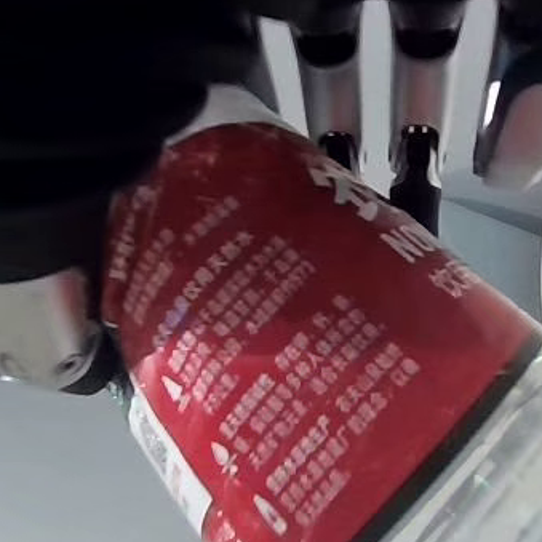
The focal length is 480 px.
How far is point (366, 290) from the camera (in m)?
0.069
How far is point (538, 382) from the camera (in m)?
0.064
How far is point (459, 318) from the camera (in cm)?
6.8
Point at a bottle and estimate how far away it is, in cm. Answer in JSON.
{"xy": [400, 466], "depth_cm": 6.0}
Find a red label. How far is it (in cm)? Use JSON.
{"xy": [307, 341], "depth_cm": 6.7}
